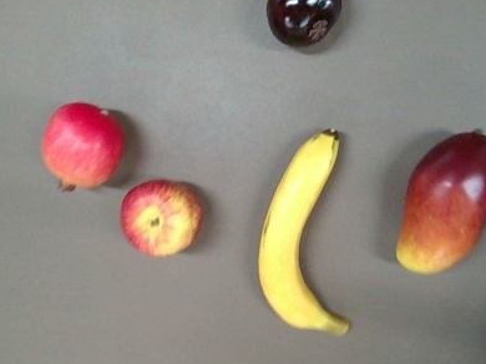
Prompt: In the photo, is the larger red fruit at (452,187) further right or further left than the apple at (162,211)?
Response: Right

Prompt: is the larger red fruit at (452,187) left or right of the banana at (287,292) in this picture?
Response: Right

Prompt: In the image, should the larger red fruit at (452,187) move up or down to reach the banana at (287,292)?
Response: Down

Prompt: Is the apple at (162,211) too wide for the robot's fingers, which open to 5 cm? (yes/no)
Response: Yes

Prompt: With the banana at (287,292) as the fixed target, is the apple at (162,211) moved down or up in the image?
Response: Down

